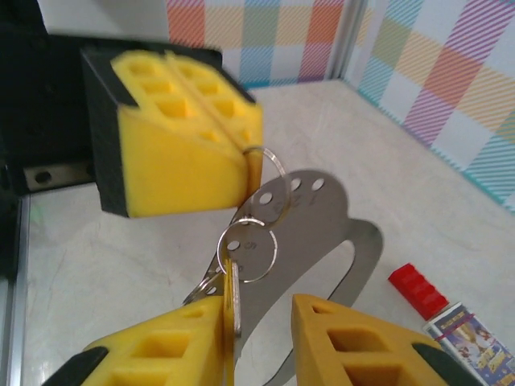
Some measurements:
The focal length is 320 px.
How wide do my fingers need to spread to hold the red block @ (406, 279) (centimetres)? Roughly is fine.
About 3 cm.
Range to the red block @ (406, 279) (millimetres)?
About 394 mm.
